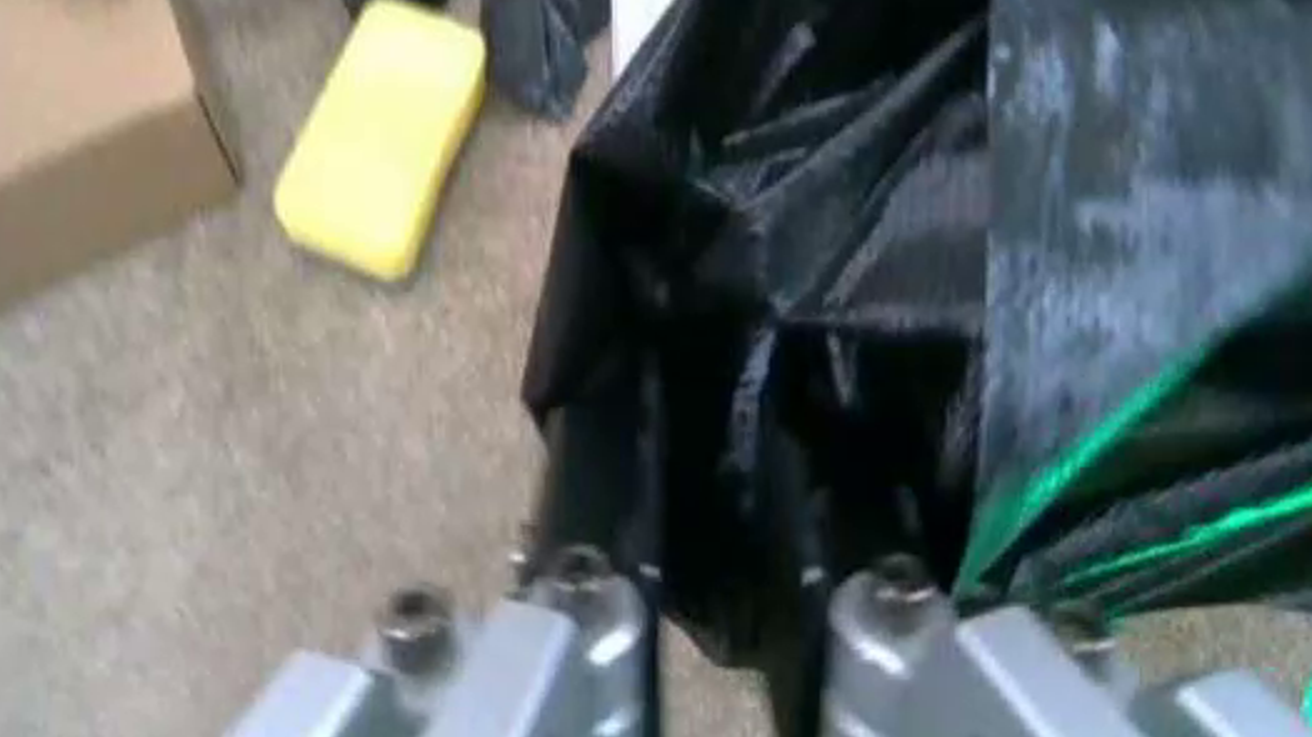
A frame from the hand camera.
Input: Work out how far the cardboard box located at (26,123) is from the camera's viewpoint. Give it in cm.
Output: 38.5 centimetres
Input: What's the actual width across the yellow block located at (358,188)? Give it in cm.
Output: 7.7 centimetres
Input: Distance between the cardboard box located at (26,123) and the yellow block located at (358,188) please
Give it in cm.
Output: 15.2 centimetres
